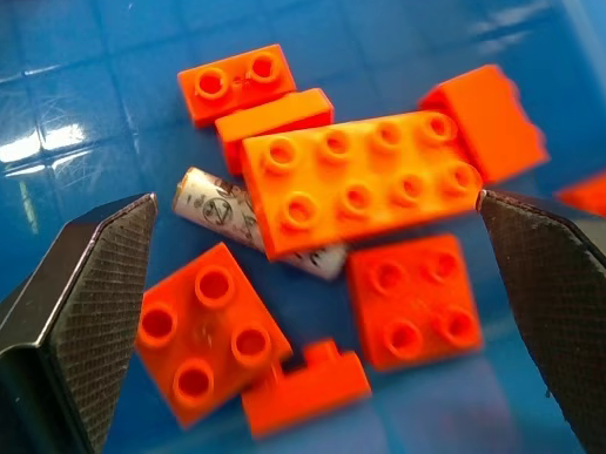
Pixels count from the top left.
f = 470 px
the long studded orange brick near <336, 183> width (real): 0.03 metres
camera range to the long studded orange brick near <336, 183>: 0.12 metres
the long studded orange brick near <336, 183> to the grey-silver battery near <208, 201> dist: 0.03 metres
